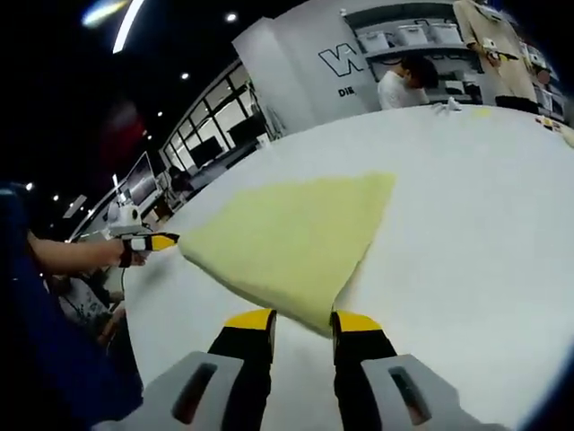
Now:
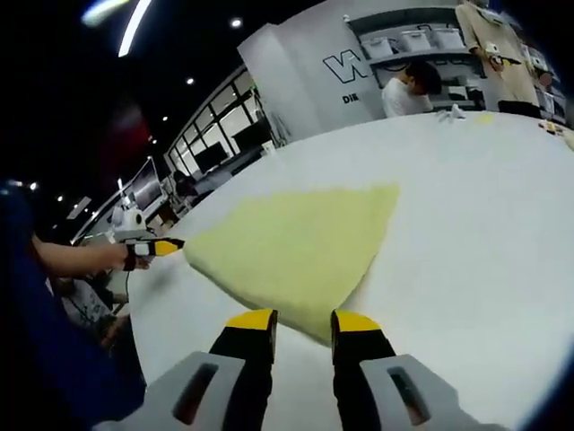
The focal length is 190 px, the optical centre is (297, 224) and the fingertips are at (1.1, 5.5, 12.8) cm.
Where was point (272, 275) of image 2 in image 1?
[267, 265]
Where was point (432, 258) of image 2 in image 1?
[427, 247]
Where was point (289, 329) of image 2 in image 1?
[285, 320]
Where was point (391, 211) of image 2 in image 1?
[386, 201]
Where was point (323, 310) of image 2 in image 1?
[318, 301]
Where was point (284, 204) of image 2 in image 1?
[279, 194]
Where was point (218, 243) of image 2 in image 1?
[212, 235]
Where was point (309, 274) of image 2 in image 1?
[304, 263]
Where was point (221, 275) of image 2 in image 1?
[216, 266]
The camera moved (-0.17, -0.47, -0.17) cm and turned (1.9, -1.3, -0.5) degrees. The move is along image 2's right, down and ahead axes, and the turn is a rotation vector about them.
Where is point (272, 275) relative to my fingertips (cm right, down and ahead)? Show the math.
Match in image 1: (267, 265)
Lens distortion: small
Without the rotation = (267, 265) rotated by (-1.9, 1.3, 0.5) degrees = (271, 271)
Shift in y = 271 − 275 = -4 px, too small to triangulate
Depth ≈ 20.7 cm
Right of the camera ≈ -2.9 cm
Down from the camera ≈ 5.6 cm
From the fingertips = (right, down, depth) − fingertips = (-2.9, 5.6, 20.7) − (1.1, 5.5, 12.8) = (-4.0, 0.1, 7.9) cm
Between the fingers? no
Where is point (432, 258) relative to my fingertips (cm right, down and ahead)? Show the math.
Match in image 1: (427, 247)
Lens distortion: too large to triangulate
Depth ≈ 13.8 cm
Right of the camera ≈ 12.2 cm
Down from the camera ≈ 3.0 cm
From the fingertips = (right, down, depth) − fingertips = (12.2, 3.0, 13.8) − (1.1, 5.5, 12.8) = (11.1, -2.5, 1.0) cm
Between the fingers? no
